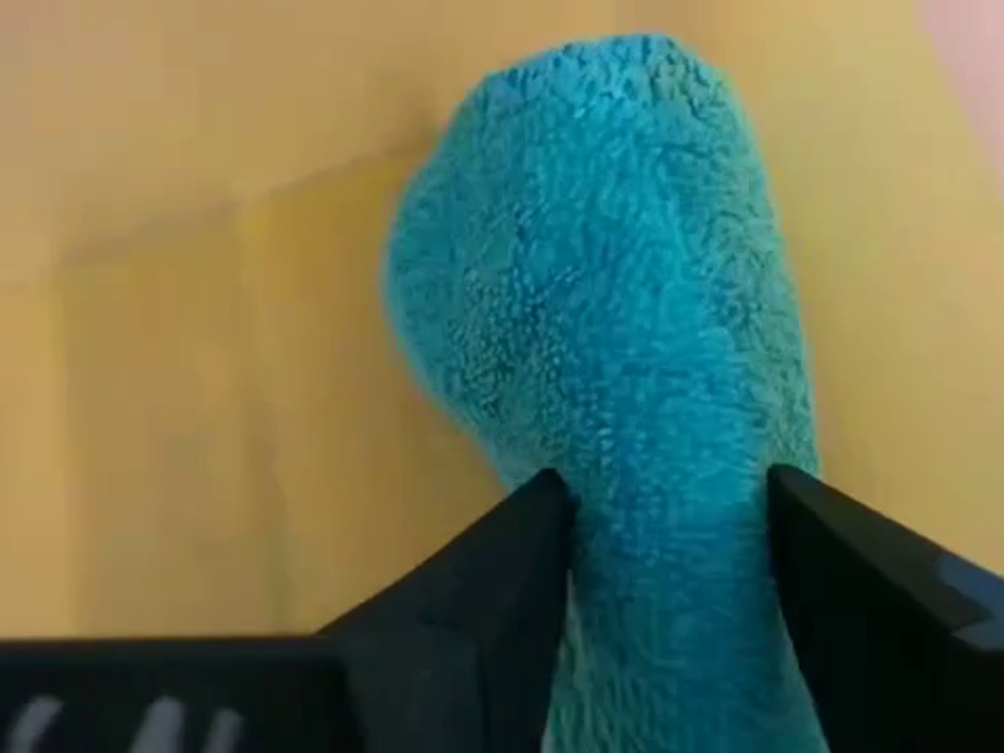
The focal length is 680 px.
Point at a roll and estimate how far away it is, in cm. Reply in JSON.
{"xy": [599, 314], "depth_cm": 10.3}
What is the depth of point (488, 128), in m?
0.113
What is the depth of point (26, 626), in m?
0.125
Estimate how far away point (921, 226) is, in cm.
13.6
